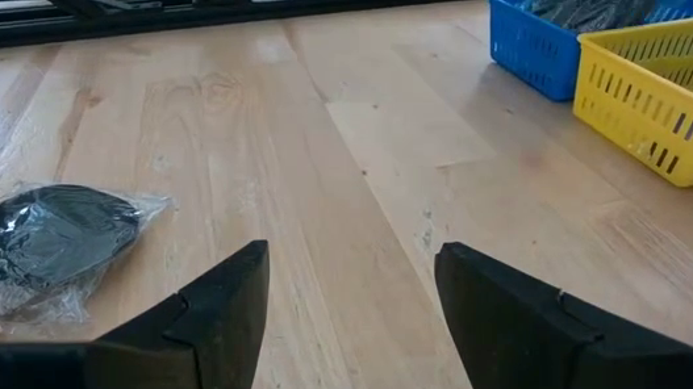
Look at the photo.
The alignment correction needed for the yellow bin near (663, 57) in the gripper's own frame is 24.7cm right and 3.4cm up.
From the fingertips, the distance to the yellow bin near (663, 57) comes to 33.8cm.
